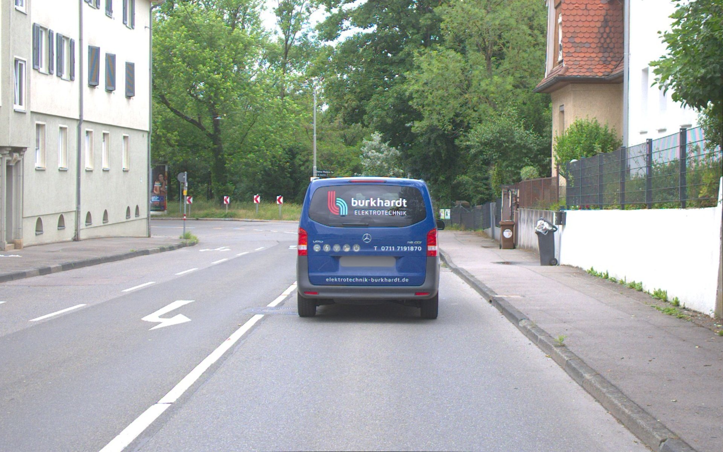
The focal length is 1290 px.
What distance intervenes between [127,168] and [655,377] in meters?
42.5

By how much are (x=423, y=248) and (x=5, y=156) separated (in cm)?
2240

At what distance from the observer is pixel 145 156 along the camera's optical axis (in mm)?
55221

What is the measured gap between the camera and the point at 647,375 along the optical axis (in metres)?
11.2

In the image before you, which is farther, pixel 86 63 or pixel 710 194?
pixel 86 63

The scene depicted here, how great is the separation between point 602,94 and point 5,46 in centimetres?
1712

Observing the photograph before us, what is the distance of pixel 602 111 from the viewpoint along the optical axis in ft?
125

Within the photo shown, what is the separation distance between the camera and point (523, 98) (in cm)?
4951

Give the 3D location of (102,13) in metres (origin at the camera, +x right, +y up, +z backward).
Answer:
(-9.27, 7.45, -46.65)

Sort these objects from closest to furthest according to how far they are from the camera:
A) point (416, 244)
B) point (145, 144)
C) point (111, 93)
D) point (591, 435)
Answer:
point (591, 435) < point (416, 244) < point (111, 93) < point (145, 144)

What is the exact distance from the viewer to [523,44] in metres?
50.7

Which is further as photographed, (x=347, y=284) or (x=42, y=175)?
(x=42, y=175)

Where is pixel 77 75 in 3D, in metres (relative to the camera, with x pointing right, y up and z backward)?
(-9.52, 4.88, -43.51)

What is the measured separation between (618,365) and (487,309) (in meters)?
7.17

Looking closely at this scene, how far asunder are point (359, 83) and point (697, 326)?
167 ft

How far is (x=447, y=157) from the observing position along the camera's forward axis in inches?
2565

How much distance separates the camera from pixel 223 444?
8321 millimetres

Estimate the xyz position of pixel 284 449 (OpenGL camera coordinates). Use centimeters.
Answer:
(-47, -143, -816)

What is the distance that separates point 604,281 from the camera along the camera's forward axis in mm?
23589

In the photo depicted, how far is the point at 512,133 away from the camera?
151 ft

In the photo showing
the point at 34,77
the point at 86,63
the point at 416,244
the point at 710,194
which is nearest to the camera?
the point at 416,244

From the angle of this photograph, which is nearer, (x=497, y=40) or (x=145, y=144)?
(x=497, y=40)

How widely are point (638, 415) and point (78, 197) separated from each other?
36.5 m
